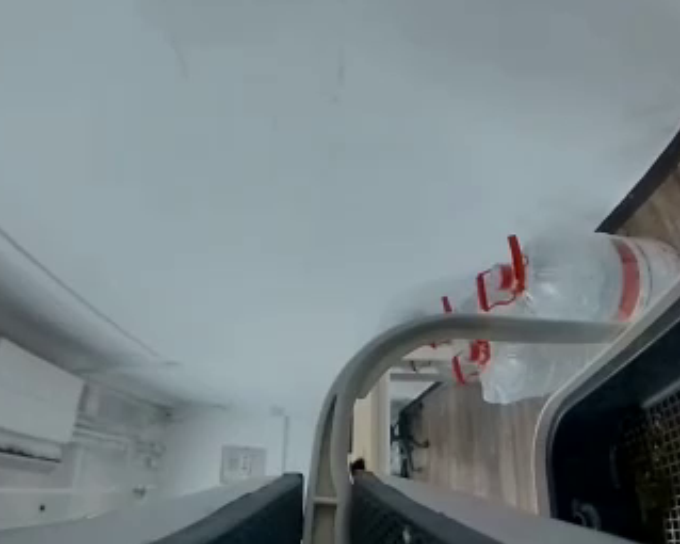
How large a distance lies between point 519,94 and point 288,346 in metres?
1.385

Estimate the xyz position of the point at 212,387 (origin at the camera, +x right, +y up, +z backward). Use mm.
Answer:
(-1010, -896, -2315)

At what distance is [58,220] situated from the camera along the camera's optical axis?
2.667ft

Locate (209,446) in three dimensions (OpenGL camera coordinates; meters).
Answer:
(-1.341, -1.784, -2.862)

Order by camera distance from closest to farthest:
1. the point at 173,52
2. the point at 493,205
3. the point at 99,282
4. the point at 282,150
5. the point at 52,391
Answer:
1. the point at 173,52
2. the point at 282,150
3. the point at 493,205
4. the point at 99,282
5. the point at 52,391

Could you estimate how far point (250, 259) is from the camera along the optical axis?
1008 millimetres

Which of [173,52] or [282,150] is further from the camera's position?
[282,150]

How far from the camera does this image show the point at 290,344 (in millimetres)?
1547

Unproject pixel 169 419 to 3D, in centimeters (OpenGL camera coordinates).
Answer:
(-185.4, -156.6, -299.0)

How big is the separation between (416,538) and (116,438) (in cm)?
327.4

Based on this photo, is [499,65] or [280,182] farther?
[280,182]

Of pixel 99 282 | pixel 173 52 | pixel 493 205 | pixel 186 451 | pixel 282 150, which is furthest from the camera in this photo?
pixel 186 451

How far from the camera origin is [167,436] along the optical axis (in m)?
2.901

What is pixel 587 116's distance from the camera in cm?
58.3

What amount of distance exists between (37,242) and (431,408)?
278.1cm

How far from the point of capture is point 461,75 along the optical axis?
552mm

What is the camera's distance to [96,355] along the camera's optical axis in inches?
70.82

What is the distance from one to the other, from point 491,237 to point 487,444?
1399 millimetres

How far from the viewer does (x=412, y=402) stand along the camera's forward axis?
2.831 meters

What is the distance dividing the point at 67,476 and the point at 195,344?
164.2 cm

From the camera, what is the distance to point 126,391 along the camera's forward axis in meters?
2.405

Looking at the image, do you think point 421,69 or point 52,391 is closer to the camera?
point 421,69

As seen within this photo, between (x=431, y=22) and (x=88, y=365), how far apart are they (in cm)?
270.6
